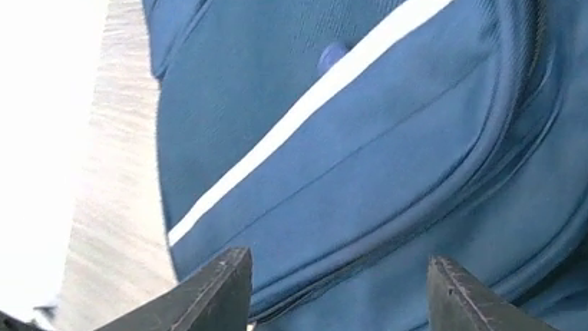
Prompt: how far forward must the claw go to be level with the bag at <486, 60>
a) 19.7 centimeters
b) 5.0 centimeters
c) 9.9 centimeters
d) 39.3 centimeters
Response: b

Prompt: Is the bag at <486, 60> found on the right side of the jaws from the camera's view?
a) No
b) Yes
Response: b

